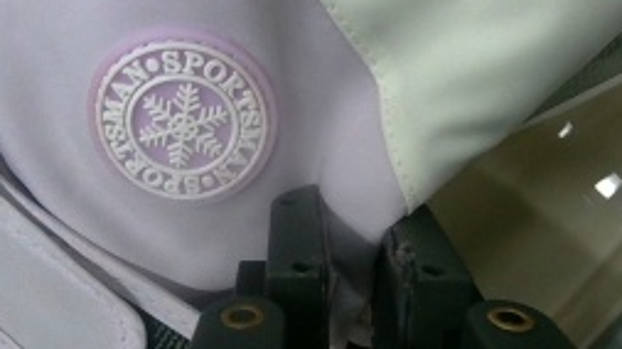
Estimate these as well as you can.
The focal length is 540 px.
Give the depth of the snowflake badge located at (183, 104) relative to the camera. [m]
0.092 metres
Tell me the width of the snowflake badge located at (183, 104) in the real world. [m]
0.031 metres
